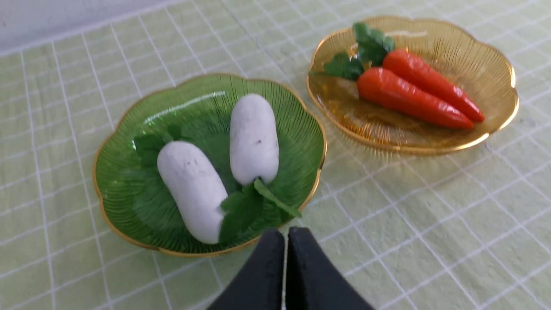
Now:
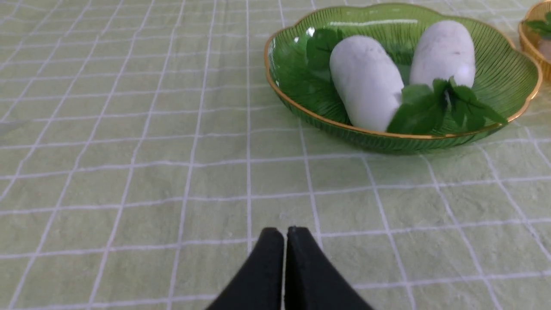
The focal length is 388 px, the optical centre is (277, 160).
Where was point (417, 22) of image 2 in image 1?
[226, 94]
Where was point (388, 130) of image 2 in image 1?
[220, 238]
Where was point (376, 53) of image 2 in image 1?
[193, 166]
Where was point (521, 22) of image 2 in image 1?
[309, 74]
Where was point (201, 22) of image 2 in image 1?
[19, 129]
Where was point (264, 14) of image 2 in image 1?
[84, 100]
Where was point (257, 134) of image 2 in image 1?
[111, 267]
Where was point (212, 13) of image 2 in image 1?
[28, 112]
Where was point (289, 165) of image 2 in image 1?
[148, 293]
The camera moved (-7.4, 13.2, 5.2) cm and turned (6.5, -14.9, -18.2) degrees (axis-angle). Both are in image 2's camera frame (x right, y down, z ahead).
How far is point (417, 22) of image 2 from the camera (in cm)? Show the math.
In image 1: (226, 94)
Lens distortion: small
Without the rotation = (226, 94) rotated by (-6.5, 14.9, 18.2) degrees = (342, 141)
Parallax in y = 141 - 22 = 119 px
Pixels from centre = 141 - 160 = -19 px
Depth = (focal length * move down - pixels from centre * move ahead) / parallax = (388 * 13.2 - (-19) * 5.2) / 119 = (5121.6 - (-98.8)) / 119 = 5220.4 / 119 = 43.9 cm
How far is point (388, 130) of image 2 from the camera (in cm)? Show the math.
In image 1: (220, 238)
Lens distortion: small
Without the rotation = (220, 238) rotated by (-6.5, 14.9, 18.2) degrees = (291, 277)
Parallax in y = 277 - 130 = 147 px
Pixels from centre = 277 - 160 = 117 px
Depth = (focal length * move down - pixels from centre * move ahead) / parallax = (388 * 13.2 - 117 * 5.2) / 147 = (5121.6 - 608.4) / 147 = 4513.2 / 147 = 30.7 cm
